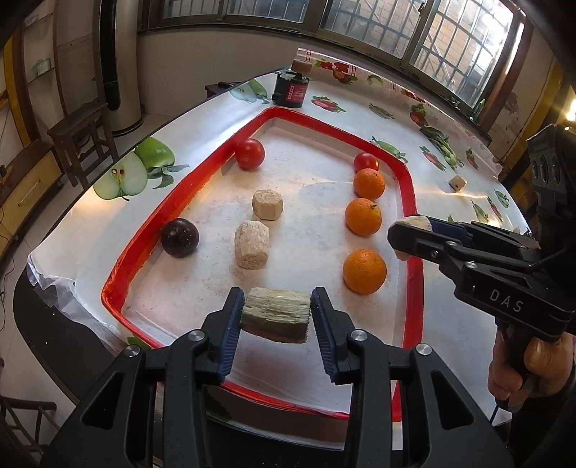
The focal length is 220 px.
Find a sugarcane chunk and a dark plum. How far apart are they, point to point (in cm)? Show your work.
Sugarcane chunk: at (276, 318), depth ≈ 10.1 cm
Dark plum: at (179, 237), depth ≈ 14.1 cm
Offset in the image plane ≈ 7.6 cm
Depth offset = 14.1 - 10.1 = 4.0 cm
Straight-line distance = √(offset in the image plane² + depth offset²) = √(7.6² + 4.0²) = 8.6 cm
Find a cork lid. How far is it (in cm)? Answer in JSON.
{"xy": [301, 66], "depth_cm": 29.3}
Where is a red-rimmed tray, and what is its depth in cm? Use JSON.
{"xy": [408, 201], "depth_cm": 22.6}
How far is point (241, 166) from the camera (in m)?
0.225
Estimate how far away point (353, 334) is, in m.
0.078
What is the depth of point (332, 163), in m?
0.263
